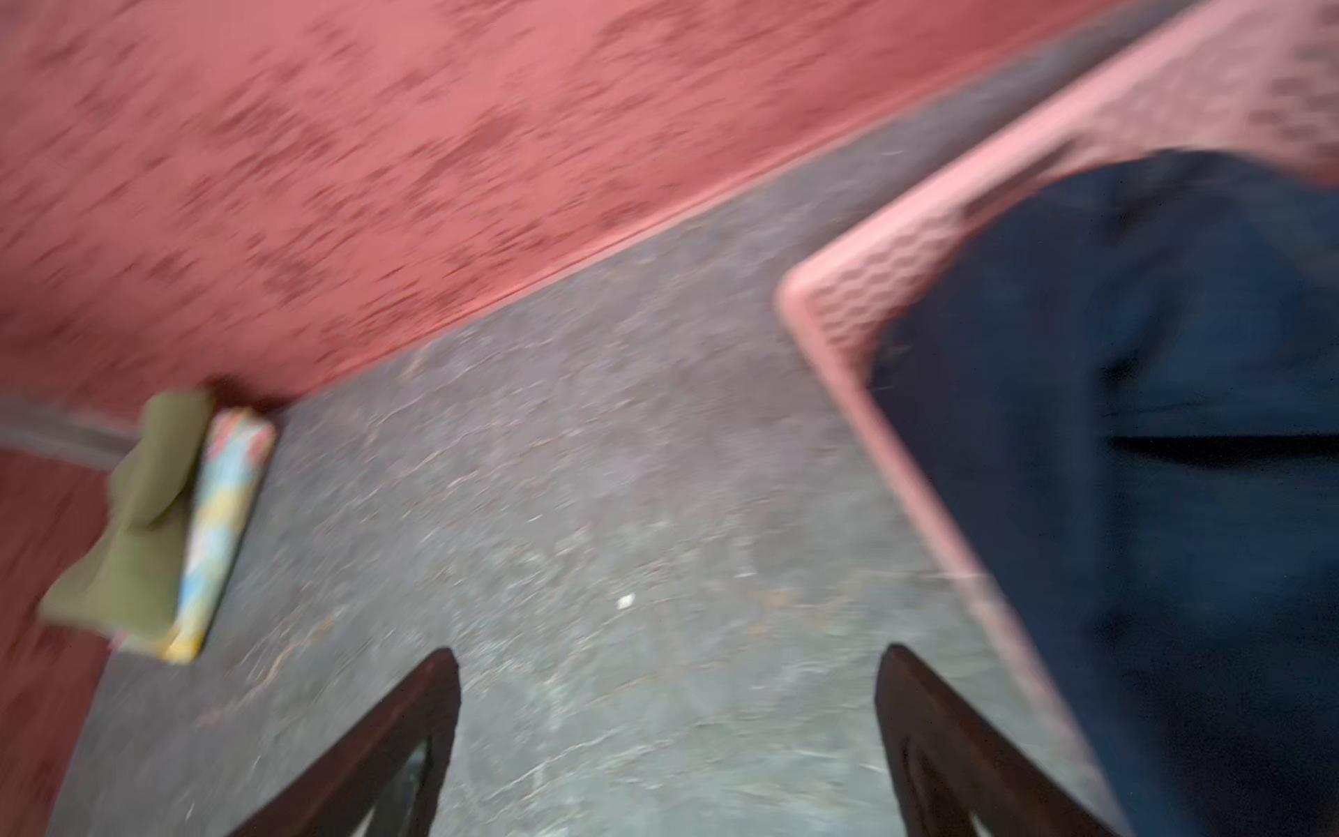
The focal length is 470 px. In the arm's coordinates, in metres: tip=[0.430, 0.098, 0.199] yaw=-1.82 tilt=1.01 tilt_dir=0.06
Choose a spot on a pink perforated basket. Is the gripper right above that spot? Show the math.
Pink perforated basket: at (1201, 74)
Going straight down, the gripper lands at: (820, 676)
Error right in the picture: about 0.208 m
Error up in the picture: about 0.221 m
Picture right, in the arm's axes = (cos(yaw), sin(yaw)) = (cos(-1.82), sin(-1.82)) = (-0.247, -0.969)
Picture up, in the arm's axes = (-sin(yaw), cos(yaw)) = (0.969, -0.247)
Move = error right * picture right + error up * picture up = 0.208 * (-0.247, -0.969) + 0.221 * (0.969, -0.247) = (0.163, -0.256) m
Goal = tip + move = (0.430, 0.098) + (0.163, -0.256) = (0.593, -0.158) m
Distance to move = sqrt(0.163^2 + (-0.256)^2) = 0.303 m
Lined up (within 0.02 m)? 0.303 >= 0.02, so no
